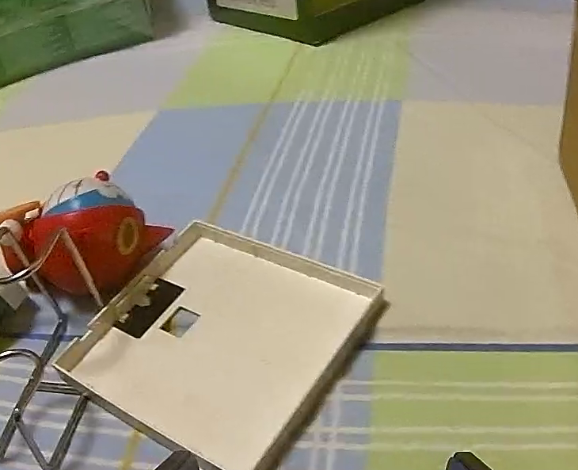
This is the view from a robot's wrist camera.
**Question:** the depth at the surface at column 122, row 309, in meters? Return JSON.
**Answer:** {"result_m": 0.220}

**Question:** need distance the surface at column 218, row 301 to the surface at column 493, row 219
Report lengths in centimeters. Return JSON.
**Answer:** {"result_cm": 11.7}

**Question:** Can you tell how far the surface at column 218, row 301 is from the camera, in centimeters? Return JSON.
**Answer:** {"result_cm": 22.0}

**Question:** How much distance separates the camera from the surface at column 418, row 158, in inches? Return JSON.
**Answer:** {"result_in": 11.0}

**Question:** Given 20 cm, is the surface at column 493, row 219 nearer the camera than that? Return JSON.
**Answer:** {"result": false}

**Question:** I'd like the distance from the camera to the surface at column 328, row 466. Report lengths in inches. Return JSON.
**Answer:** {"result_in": 6.4}

